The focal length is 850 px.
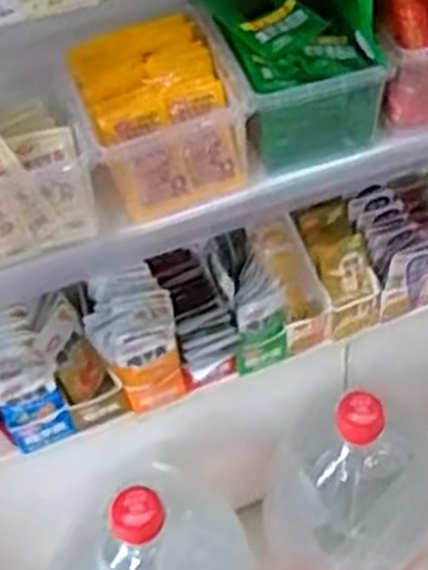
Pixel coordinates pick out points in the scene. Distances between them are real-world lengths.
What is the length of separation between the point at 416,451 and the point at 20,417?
19.68 inches

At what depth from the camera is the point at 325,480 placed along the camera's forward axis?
108.1 centimetres

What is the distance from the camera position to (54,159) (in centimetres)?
84.9

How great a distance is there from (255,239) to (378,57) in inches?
14.99

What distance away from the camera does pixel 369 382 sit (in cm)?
123.8

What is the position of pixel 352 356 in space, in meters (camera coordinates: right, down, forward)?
(0.205, 0.105, 1.241)

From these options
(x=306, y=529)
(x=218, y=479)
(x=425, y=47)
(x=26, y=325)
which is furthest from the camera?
(x=218, y=479)

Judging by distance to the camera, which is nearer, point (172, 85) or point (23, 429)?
point (172, 85)

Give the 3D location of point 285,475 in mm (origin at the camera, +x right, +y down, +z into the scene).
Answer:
(100, 261, 1184)

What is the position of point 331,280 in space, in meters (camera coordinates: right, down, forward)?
(0.154, -0.006, 1.099)

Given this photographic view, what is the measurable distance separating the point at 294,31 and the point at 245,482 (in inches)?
29.08

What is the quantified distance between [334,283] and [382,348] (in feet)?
0.609

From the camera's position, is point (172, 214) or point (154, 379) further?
point (154, 379)

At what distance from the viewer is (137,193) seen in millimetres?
871

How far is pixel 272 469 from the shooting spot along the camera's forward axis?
1.228 meters

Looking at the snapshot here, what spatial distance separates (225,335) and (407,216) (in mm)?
288

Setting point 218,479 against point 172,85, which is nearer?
point 172,85

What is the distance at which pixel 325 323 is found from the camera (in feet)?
3.627

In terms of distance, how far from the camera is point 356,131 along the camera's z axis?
35.46 inches

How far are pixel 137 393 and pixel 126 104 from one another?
375mm

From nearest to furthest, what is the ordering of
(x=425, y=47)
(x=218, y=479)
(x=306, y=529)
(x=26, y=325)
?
(x=425, y=47) → (x=26, y=325) → (x=306, y=529) → (x=218, y=479)

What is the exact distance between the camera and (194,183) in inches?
34.59

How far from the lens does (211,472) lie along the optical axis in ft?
4.419
